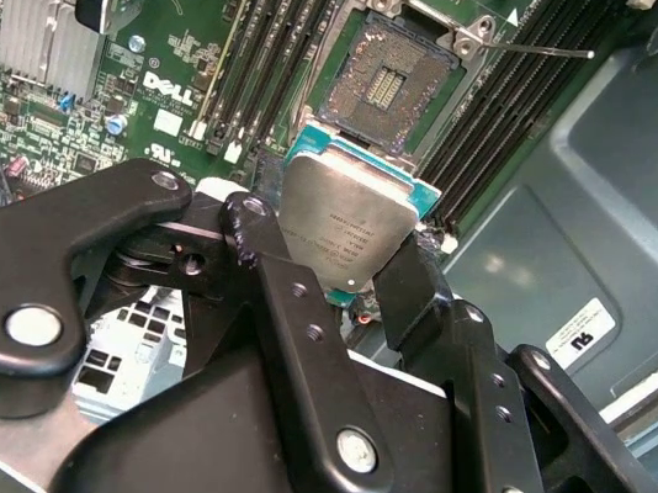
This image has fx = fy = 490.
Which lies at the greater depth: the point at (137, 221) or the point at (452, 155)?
The point at (452, 155).
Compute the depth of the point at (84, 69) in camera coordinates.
23.3 cm.
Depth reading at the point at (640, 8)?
21.9 cm.
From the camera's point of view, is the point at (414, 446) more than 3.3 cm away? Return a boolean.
True
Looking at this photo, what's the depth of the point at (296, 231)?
14.6 cm.
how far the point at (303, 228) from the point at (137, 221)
6.4 cm.
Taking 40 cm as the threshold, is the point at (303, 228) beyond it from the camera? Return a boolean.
False
